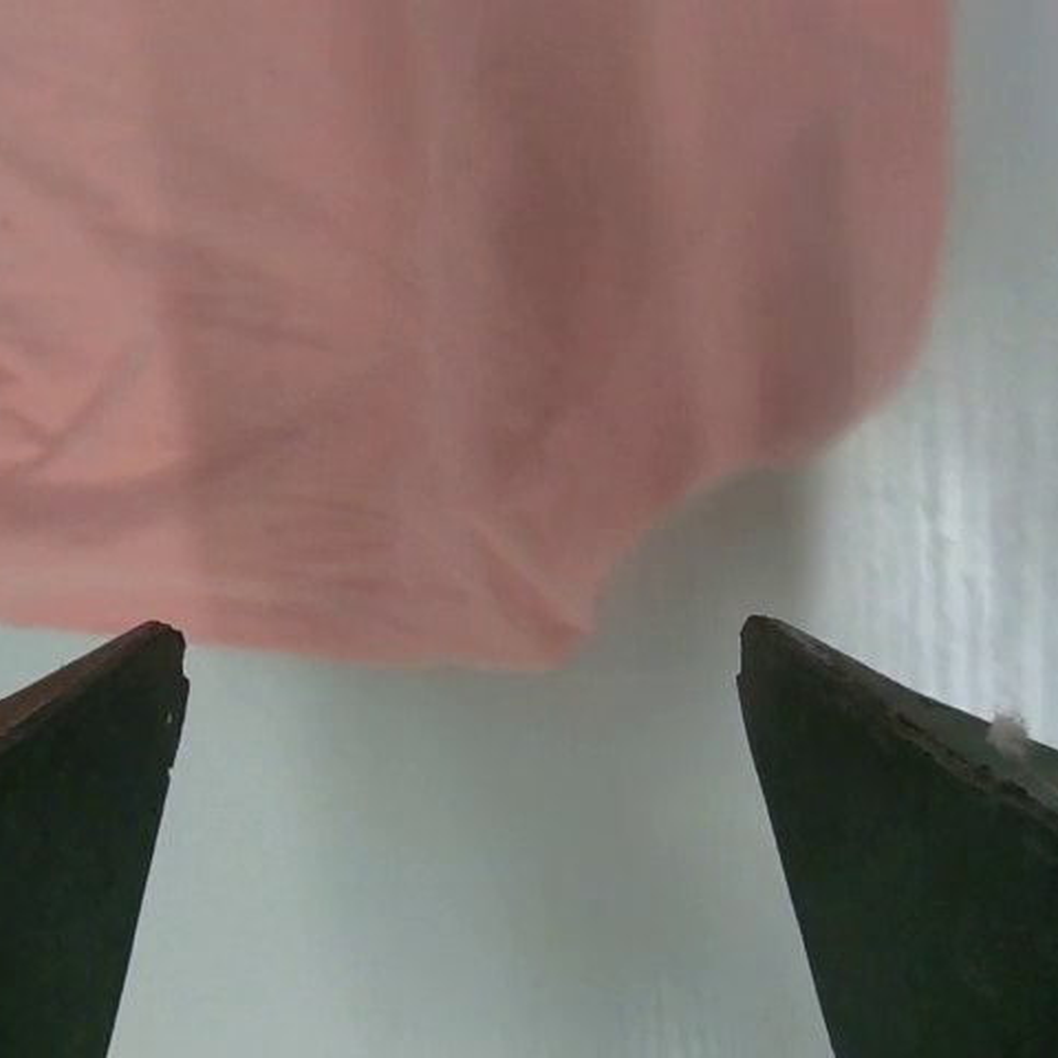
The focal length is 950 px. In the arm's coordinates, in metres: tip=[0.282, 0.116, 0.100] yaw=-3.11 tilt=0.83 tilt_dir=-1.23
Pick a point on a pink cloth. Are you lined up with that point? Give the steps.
Pink cloth: pixel (239, 318)
Where the gripper would land if lowered straight down: (568, 571)
Error right in the image: about -0.087 m
Error up in the image: about 0.062 m
Image right, in the arm's axes = (cos(yaw), sin(yaw)) = (cos(-3.11), sin(-3.11)) = (-1.000, -0.032)
Image up, in the arm's axes = (-sin(yaw), cos(yaw)) = (0.032, -1.000)
Move = error right * image right + error up * image up = -0.087 * (-1.000, -0.032) + 0.062 * (0.032, -1.000) = (0.089, -0.059) m
Goal = tip + move = (0.282, 0.116) + (0.089, -0.059) = (0.371, 0.057) m
Distance to move = sqrt(0.089^2 + (-0.059)^2) = 0.107 m
Lined up (within 0.02 m)? 0.107 >= 0.02, so no
